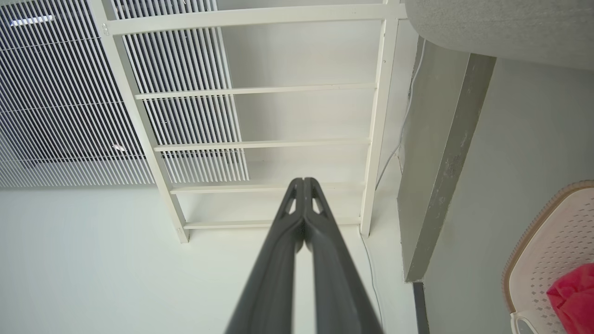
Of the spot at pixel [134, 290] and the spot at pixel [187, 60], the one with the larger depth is the spot at pixel [134, 290].
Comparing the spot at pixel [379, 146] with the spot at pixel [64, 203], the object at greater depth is the spot at pixel [64, 203].
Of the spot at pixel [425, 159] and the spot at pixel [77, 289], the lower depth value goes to the spot at pixel [425, 159].
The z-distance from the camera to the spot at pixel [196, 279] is 96.9 centimeters.
